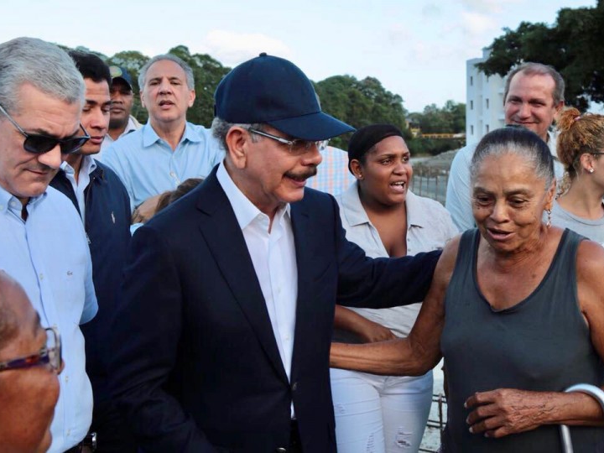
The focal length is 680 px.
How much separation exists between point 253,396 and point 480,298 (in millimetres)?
866

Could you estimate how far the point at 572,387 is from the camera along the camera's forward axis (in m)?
2.25

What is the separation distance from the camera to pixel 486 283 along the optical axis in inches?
96.4

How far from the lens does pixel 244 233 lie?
2.40m

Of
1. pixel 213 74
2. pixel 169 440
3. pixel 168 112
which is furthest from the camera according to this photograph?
pixel 213 74

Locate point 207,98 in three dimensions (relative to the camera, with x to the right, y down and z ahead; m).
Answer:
(-3.00, -4.07, 21.61)

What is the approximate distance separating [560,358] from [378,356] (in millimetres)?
779

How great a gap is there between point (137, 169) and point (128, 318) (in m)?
2.57

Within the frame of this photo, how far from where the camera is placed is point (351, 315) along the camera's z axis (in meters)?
3.20

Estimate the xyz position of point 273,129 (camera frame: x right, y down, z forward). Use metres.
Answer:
(-0.09, -0.32, 2.27)

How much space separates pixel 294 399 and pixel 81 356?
815 millimetres

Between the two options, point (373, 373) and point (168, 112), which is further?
point (168, 112)

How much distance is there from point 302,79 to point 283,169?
1.09 feet

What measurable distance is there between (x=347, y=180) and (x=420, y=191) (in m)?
10.1

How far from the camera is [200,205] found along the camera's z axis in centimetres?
231

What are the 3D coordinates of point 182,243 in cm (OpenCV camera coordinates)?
(-39, 6, 220)

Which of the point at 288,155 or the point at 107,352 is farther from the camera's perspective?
the point at 107,352

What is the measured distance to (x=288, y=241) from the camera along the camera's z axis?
2494 millimetres

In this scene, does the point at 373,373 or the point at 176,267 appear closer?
the point at 176,267

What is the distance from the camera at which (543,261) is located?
236 cm

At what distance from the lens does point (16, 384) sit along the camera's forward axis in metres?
1.23

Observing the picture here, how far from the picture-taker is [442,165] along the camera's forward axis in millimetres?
28523

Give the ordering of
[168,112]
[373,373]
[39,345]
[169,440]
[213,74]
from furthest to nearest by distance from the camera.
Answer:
[213,74] → [168,112] → [373,373] → [169,440] → [39,345]
